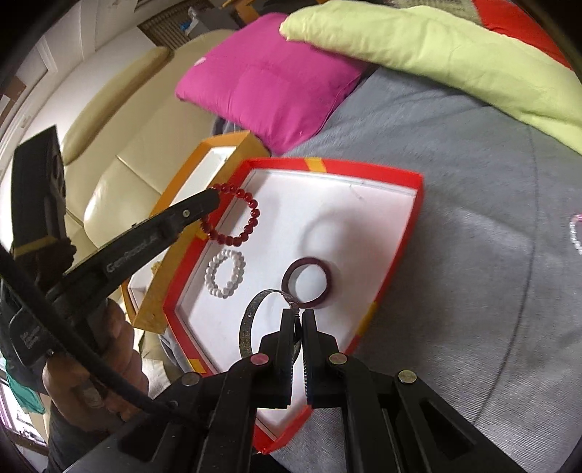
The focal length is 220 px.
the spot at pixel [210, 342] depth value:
24.1 cm
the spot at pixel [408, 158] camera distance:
21.0 cm
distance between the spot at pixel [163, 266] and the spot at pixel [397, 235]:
29.9 cm
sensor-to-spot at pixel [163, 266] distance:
28.3 cm
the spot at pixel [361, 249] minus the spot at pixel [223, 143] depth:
-19.1 cm
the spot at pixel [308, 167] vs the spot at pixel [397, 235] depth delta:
7.4 cm
